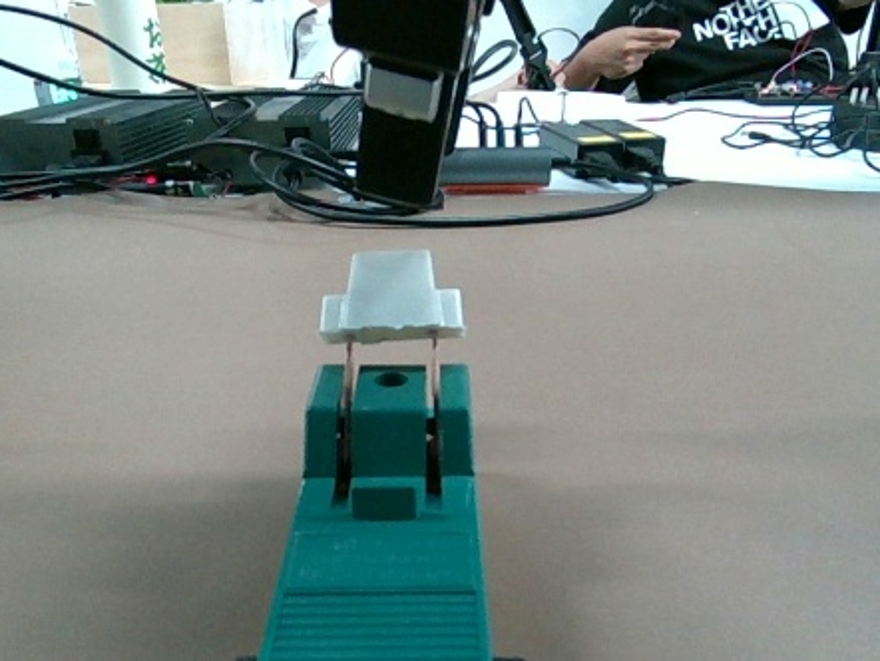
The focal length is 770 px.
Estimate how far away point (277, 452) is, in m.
0.264
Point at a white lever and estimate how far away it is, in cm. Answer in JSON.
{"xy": [393, 297], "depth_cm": 21.1}
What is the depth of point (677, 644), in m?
0.182
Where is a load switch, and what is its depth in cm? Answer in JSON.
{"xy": [373, 620], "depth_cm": 14.8}
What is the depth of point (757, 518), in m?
0.225
